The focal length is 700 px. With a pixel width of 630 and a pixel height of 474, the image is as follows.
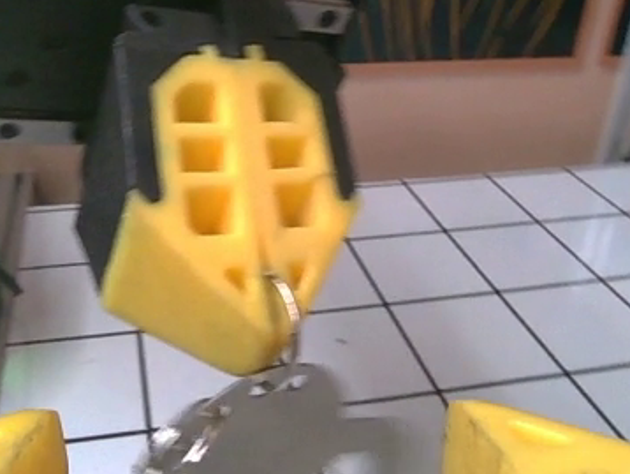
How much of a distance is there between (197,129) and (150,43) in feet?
0.070

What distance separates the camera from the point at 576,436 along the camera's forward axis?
0.083m

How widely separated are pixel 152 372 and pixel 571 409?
11.33 inches

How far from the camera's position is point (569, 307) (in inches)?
23.64

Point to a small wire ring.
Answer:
[284,293]

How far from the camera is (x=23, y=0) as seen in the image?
5.52 inches

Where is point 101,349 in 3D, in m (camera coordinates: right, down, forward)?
(-0.158, 0.083, 0.507)

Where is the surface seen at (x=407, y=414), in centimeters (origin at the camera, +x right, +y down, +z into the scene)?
(6.0, 11.7, 48.1)

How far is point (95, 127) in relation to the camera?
151 millimetres

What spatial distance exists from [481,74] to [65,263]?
51.6 centimetres

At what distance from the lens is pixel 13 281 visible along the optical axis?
0.541 metres

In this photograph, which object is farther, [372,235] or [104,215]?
[372,235]

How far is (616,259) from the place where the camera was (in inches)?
26.42

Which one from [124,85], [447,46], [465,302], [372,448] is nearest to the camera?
[124,85]

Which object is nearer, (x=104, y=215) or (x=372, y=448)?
(x=104, y=215)

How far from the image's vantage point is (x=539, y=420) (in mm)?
87

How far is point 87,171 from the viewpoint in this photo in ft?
0.518

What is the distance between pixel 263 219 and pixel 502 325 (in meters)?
0.470

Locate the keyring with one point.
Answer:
(196, 448)
